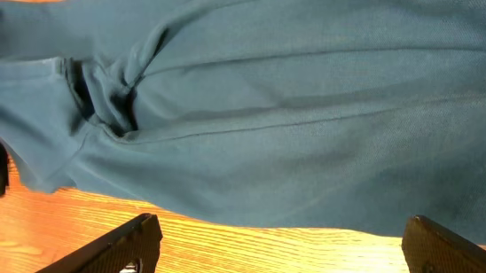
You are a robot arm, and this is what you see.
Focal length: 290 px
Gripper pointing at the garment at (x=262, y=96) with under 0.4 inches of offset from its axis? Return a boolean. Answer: False
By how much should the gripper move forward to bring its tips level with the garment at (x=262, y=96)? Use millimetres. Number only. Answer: 177
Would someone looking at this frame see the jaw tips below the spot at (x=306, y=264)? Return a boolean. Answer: False
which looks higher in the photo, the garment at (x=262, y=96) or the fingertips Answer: The garment at (x=262, y=96)
